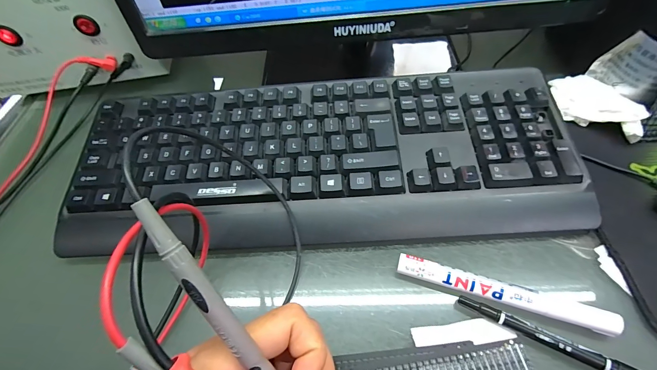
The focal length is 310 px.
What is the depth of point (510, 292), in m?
0.21
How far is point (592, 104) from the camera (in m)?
0.29
